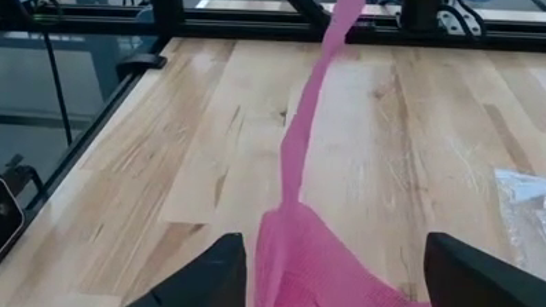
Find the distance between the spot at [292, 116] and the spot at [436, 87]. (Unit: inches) 7 inches
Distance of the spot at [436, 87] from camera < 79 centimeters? Yes
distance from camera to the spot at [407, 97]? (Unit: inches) 20 inches
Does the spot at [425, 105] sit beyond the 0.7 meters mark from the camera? No
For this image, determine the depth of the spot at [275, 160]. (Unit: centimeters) 42 centimeters
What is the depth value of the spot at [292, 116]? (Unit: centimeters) 48 centimeters
